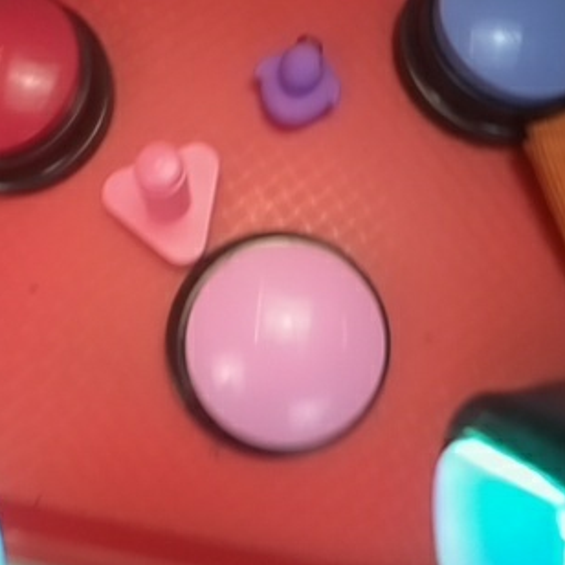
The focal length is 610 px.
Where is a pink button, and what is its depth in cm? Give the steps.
Location: (281, 342)
Edges: (278, 233), (278, 454)
Size in pixels = 454 - 233 = 221 px
Real size ≈ 7.8 cm
Depth = focal length × real size / size in pixels = 610 × 7.8 / 221 = 21.5 cm
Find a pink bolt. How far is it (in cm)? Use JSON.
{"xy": [164, 195], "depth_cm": 20.4}
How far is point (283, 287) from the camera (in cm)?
21.4
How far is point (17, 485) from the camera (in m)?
0.234
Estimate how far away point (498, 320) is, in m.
0.245
